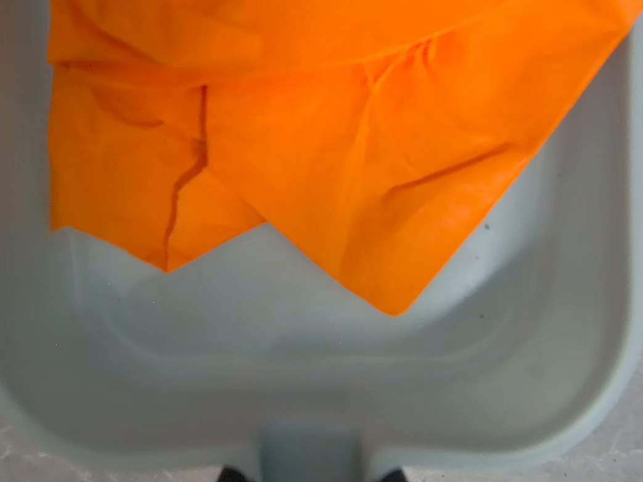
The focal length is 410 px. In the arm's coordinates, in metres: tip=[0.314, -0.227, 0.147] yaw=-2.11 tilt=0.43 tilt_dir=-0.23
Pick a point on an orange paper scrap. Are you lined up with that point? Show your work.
Orange paper scrap: at (335, 28)
Spot straight below the gripper: (341, 285)
Gap right in the picture ≈ 0.008 m
Gap up in the picture ≈ 0.080 m
Picture right, in the arm's axes = (cos(yaw), sin(yaw)) = (cos(-2.11), sin(-2.11)) = (-0.513, -0.858)
Picture up, in the arm's axes = (-sin(yaw), cos(yaw)) = (0.858, -0.513)
Move = gap right · picture right + gap up · picture up = 0.008 · (-0.513, -0.858) + 0.080 · (0.858, -0.513) = (0.065, -0.048) m
Goal = tip + move = (0.314, -0.227) + (0.065, -0.048) = (0.379, -0.275) m
Length of the move = √(0.065² + (-0.048)²) = 0.081 m
Lined up (within 0.02 m)? 0.081 ≥ 0.02, so no
